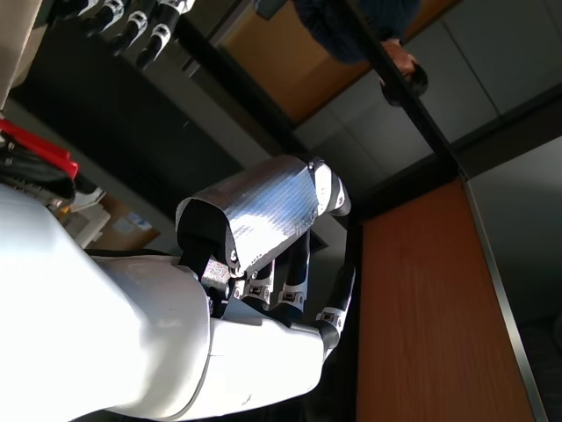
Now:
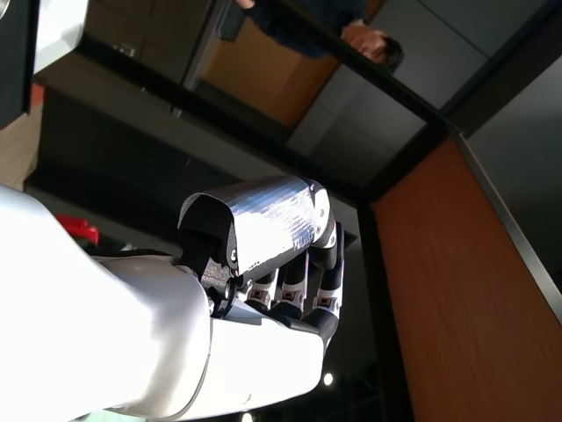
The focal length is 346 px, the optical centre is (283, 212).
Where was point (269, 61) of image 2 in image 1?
[295, 50]
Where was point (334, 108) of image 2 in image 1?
[344, 116]
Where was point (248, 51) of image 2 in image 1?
[277, 34]
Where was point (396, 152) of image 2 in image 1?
[389, 176]
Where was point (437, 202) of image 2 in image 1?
[430, 239]
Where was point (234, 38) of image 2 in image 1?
[268, 16]
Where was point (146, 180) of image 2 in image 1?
[138, 131]
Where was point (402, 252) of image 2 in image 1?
[382, 276]
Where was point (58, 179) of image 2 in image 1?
[46, 102]
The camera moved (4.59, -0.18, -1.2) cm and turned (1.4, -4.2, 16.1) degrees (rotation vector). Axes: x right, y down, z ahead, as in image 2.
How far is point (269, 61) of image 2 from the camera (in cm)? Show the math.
In image 1: (295, 50)
Lens distortion: small
Without the rotation = (295, 50) rotated by (-1.4, 4.2, -16.1) degrees = (276, 59)
Parallax in x = 276 - 269 = 7 px, too small to triangulate
Depth by eye: about 230.1 cm
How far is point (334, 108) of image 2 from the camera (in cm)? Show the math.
In image 1: (344, 116)
Lens distortion: small
Without the rotation = (344, 116) rotated by (-1.4, 4.2, -16.1) degrees = (341, 107)
Parallax in x = 341 - 334 = 7 px, too small to triangulate
Depth by eye: about 234.0 cm
